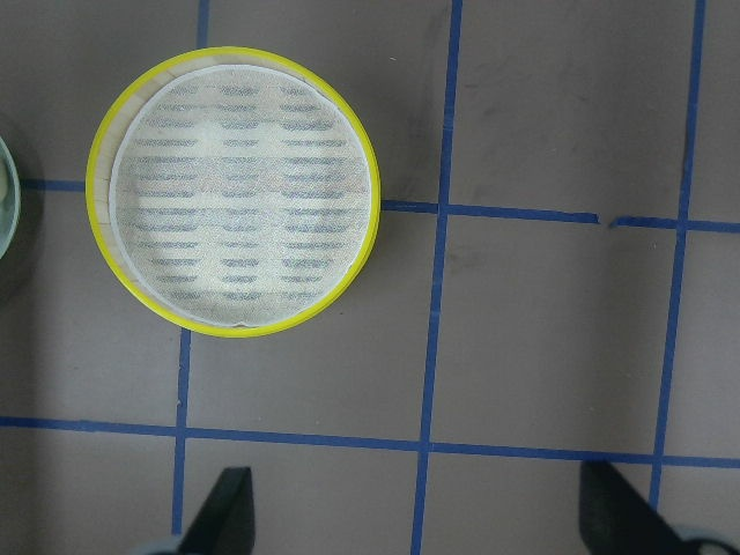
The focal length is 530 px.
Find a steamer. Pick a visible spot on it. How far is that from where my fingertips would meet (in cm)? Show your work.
Where the fingertips would meet: at (413, 474), depth ≈ 16.0 cm
Steamer: at (230, 331), depth ≈ 42.7 cm
Ahead = object depth - fingertip depth = 42.7 - 16.0 = 26.7 cm
Right of the fingertips ≈ -12.8 cm
Down from the fingertips ≈ -1.4 cm
Total distance = √(ahead² + right² + down²) = √(26.7² + (-12.8)² + (-1.4)²) = 29.6 cm
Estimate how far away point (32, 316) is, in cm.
52.7
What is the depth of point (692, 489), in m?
0.55
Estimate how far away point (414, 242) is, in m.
0.53
